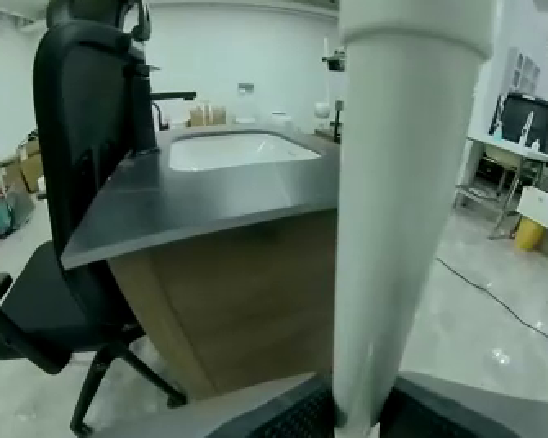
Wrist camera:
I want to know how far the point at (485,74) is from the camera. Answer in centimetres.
162.0 cm, roughly.
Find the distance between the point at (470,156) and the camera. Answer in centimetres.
I'd say 188.7 cm.
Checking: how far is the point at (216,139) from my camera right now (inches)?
Estimated at 29.6 in.
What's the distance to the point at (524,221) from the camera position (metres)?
The depth is 1.351 m.
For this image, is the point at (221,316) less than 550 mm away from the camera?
Yes.
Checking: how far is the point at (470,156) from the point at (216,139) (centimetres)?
Best guess: 235.1 cm.
